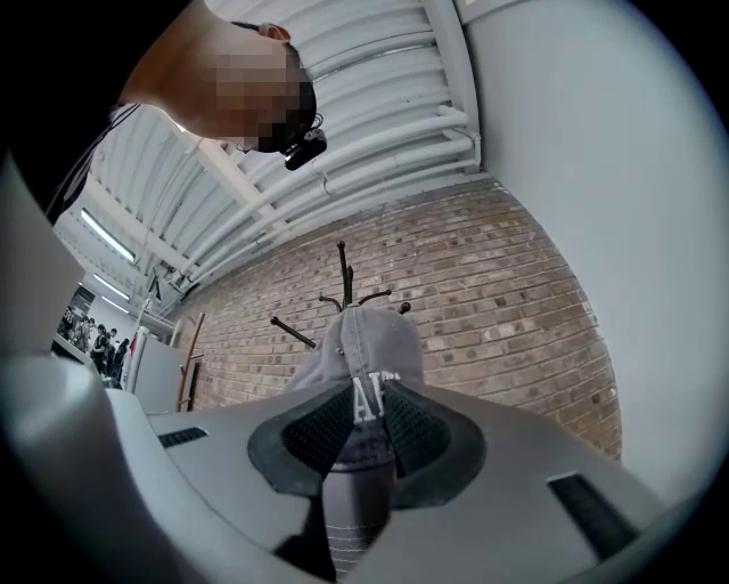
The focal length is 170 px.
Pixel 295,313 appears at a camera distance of 970mm.
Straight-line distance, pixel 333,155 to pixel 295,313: 995mm.
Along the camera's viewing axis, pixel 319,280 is 1034mm out.
